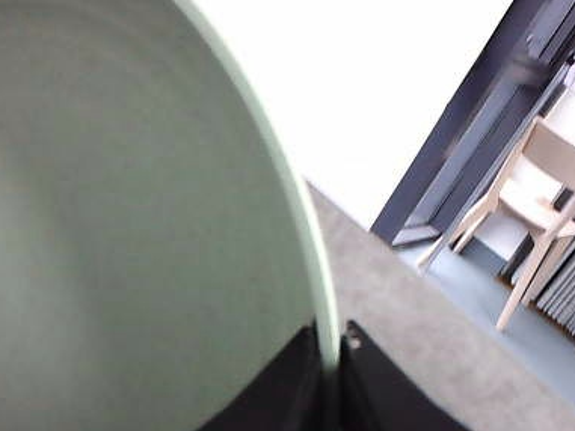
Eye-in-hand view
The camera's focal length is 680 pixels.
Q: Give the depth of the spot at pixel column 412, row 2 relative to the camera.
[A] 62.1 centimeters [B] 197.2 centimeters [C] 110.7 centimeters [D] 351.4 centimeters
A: [C]
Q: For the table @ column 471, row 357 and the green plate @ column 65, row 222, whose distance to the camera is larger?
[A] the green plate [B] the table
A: [B]
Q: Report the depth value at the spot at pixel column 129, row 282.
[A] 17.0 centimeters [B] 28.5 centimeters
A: [A]
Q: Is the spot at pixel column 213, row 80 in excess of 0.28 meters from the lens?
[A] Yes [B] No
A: [B]
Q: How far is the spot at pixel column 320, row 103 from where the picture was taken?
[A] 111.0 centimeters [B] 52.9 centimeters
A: [A]
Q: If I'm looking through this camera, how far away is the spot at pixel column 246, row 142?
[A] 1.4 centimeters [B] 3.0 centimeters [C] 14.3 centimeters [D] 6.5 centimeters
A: [C]
